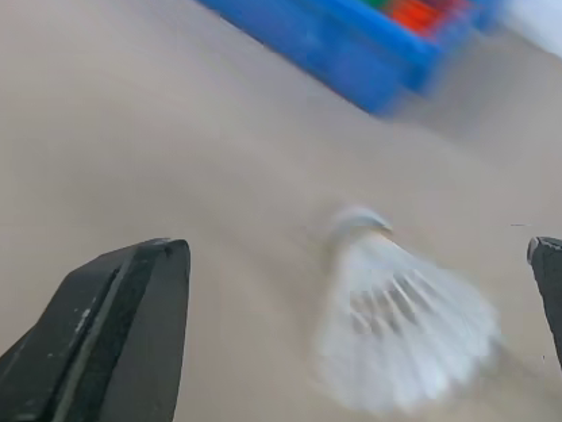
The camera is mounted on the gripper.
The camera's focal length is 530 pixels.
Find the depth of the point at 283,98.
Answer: 315 mm
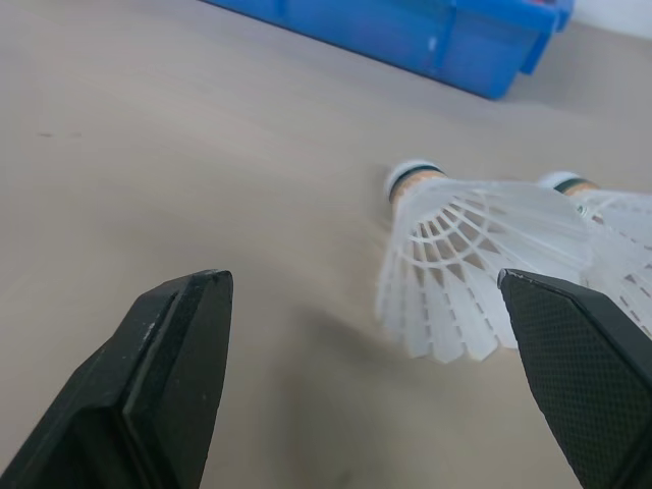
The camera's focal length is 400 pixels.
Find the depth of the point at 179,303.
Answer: 71 mm
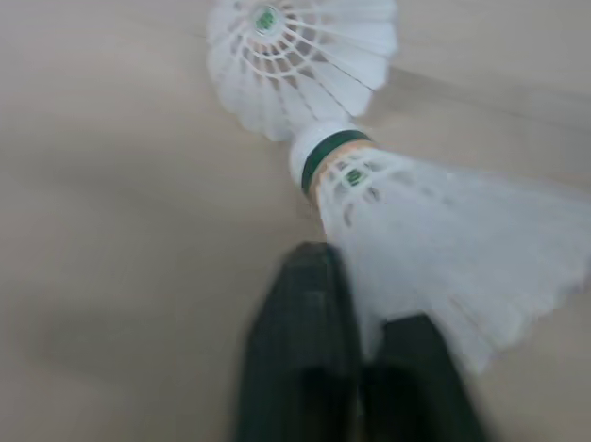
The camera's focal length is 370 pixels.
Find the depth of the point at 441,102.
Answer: 168 mm
